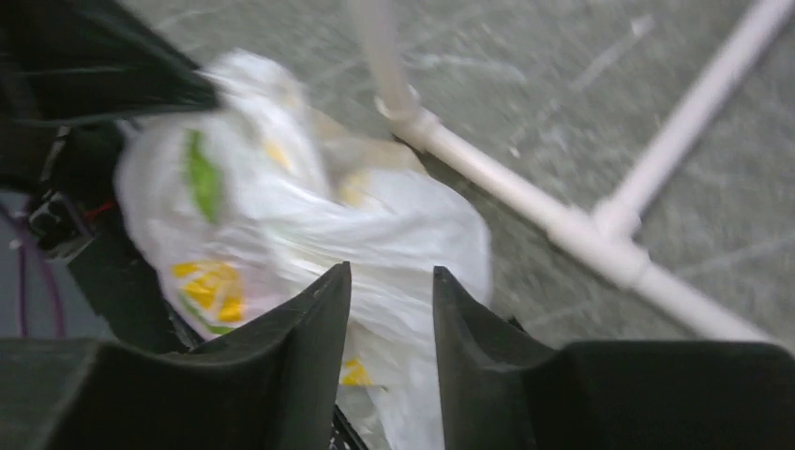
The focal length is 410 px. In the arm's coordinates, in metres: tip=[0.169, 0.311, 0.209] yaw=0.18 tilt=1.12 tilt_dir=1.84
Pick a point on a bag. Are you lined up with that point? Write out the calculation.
Bag: at (263, 197)
Going straight down, the gripper lands at: (405, 283)
Error right in the image ~ -0.059 m
Error up in the image ~ 0.036 m
Image right, in the arm's axes = (cos(yaw), sin(yaw)) = (cos(0.18), sin(0.18)) = (0.984, 0.179)
Image up, in the arm's axes = (-sin(yaw), cos(yaw)) = (-0.179, 0.984)
Move = error right * image right + error up * image up = -0.059 * (0.984, 0.179) + 0.036 * (-0.179, 0.984) = (-0.065, 0.025) m
New position = tip + move = (0.169, 0.311) + (-0.065, 0.025) = (0.104, 0.336) m
Length of the move = sqrt((-0.065)**2 + 0.025**2) = 0.070 m
Lined up (within 0.02 m)? 0.070 >= 0.02, so no
